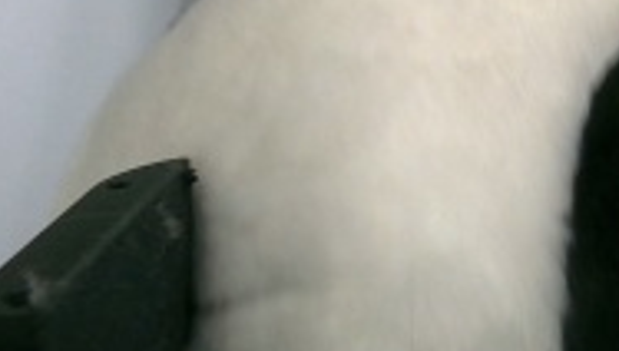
Measured from the camera, point (x=527, y=124) is 0.091 m away.
Point (x=349, y=124) lies at roughly 0.113 m from the camera.
Point (x=514, y=28) and point (x=256, y=312) are 0.051 m apart.
distance from point (x=527, y=124) to point (x=564, y=319) is roughly 0.025 m
Point (x=167, y=24) lies at roughly 0.268 m from the camera.
The camera is separated from point (x=514, y=28) by 0.094 m.
